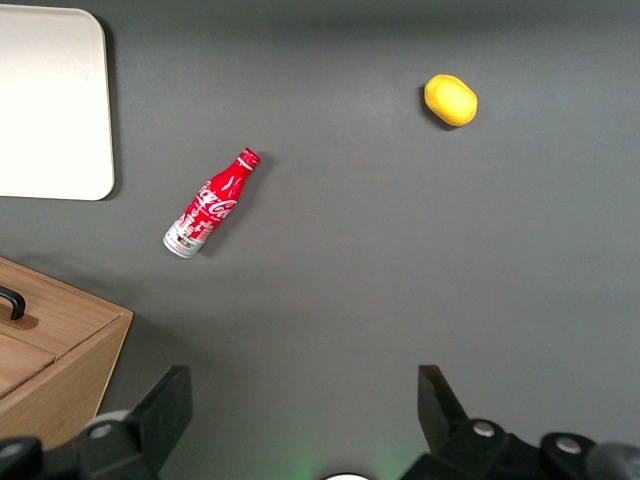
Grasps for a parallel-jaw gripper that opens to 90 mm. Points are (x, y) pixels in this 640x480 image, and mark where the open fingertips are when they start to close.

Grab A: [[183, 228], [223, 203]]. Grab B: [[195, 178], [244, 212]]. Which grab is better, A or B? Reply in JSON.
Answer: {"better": "B", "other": "too_narrow"}

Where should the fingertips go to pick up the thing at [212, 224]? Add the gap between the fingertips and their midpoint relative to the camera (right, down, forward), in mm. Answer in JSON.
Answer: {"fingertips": [[194, 188], [232, 220]], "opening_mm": 74, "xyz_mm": [-169, -55, 587]}

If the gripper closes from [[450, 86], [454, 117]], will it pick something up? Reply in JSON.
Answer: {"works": false, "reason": "too_narrow"}

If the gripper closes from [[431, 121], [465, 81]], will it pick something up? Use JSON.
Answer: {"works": true}

